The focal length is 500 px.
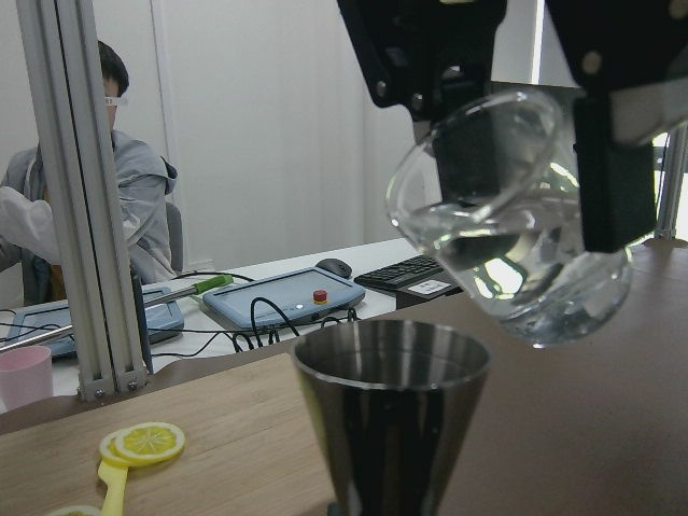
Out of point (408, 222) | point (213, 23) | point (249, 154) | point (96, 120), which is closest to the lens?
point (408, 222)

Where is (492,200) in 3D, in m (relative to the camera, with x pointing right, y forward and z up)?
(0.040, 0.135, 0.015)

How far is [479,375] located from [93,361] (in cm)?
50.5

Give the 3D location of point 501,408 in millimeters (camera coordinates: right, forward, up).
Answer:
(162, 516, -156)

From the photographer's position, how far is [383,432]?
12.8 cm

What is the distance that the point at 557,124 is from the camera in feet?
0.41

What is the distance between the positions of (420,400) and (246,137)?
261.6cm

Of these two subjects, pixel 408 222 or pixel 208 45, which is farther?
pixel 208 45

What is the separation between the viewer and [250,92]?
8.401ft

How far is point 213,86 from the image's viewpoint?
2458mm

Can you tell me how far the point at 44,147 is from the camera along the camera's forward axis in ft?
1.54

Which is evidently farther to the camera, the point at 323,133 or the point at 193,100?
the point at 323,133

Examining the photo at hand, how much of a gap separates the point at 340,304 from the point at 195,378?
0.47 m

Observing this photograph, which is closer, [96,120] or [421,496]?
[421,496]

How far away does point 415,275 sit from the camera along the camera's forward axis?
118.5 cm

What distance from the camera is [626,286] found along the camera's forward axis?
5.47 inches

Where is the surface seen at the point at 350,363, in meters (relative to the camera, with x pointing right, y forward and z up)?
(0.002, 0.166, -0.035)

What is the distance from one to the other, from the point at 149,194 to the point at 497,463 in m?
1.12

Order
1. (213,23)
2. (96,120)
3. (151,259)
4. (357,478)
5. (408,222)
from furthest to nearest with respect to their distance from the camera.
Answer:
(213,23)
(151,259)
(96,120)
(408,222)
(357,478)

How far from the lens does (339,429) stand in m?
0.13

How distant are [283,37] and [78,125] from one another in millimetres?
2337

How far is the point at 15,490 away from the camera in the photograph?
0.39 meters

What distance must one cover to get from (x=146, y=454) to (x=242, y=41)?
2430 millimetres
